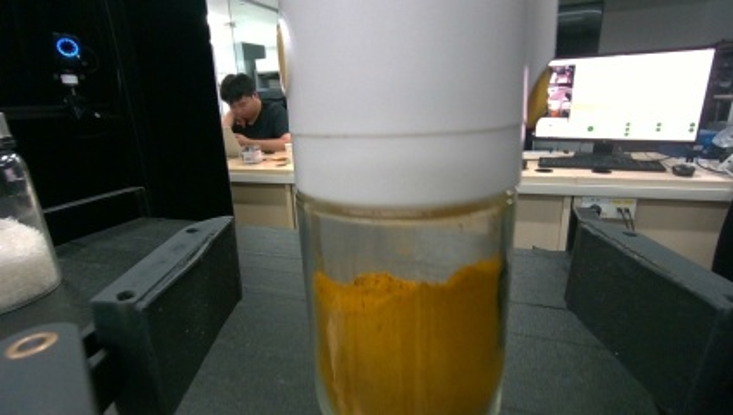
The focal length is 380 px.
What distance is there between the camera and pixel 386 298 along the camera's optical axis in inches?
3.54

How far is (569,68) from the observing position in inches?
63.90

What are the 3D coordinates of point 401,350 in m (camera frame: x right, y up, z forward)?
(0.009, -0.035, 0.092)

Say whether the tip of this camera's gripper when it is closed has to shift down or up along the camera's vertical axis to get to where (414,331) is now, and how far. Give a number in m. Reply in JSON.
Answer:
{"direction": "down", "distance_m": 0.023}

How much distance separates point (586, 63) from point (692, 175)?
23.79 inches

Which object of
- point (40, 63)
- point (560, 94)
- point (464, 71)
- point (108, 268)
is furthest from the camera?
point (560, 94)

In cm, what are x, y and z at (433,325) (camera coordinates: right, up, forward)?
(1.6, -2.9, 9.1)

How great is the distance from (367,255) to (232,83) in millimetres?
2121

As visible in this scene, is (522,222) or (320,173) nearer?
(320,173)

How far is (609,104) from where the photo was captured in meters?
1.58

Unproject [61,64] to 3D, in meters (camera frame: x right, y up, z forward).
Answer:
(-0.900, 0.421, 1.101)

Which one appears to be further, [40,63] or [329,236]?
[40,63]

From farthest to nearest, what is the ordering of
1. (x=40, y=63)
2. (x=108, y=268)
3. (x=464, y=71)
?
(x=40, y=63) > (x=108, y=268) > (x=464, y=71)

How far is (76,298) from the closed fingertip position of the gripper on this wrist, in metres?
0.22

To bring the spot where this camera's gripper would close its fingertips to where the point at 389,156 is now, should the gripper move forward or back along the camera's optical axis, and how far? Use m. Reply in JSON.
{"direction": "back", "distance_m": 0.028}

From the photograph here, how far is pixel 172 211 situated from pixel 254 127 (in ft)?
3.04

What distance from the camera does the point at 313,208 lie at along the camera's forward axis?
9.5 centimetres

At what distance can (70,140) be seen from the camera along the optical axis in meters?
1.14

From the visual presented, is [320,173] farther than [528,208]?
No

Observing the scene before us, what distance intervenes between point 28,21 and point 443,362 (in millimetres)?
1511

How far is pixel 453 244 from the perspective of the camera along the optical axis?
90 millimetres

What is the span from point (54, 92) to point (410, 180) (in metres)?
1.46

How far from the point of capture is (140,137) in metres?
1.24

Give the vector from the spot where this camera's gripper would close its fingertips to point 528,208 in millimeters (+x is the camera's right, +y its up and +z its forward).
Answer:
(568, 4, 1229)

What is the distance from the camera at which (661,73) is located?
1.47m

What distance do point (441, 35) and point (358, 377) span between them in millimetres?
84

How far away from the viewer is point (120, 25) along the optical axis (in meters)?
1.17
